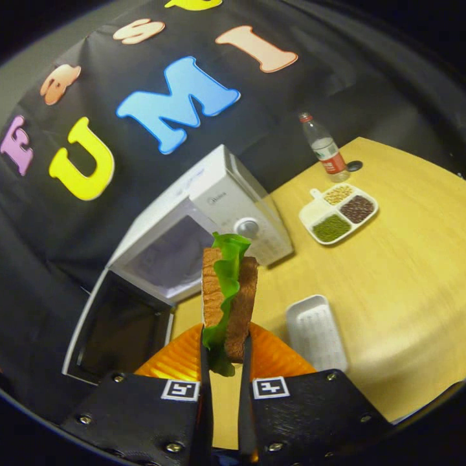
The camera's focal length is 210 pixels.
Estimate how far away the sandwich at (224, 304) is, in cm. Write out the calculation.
Physical size: about 2.9 cm
Opposite edges: (202, 303), (253, 306)
Size in pixels = sqrt((253 - 202)^2 + (306 - 303)^2) = 51 px
Distance from the camera = focal length * physical size / size in pixels = 210 * 2.9 / 51 = 11.9 cm
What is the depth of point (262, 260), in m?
0.441
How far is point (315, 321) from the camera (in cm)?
28.5
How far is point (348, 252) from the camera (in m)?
0.334
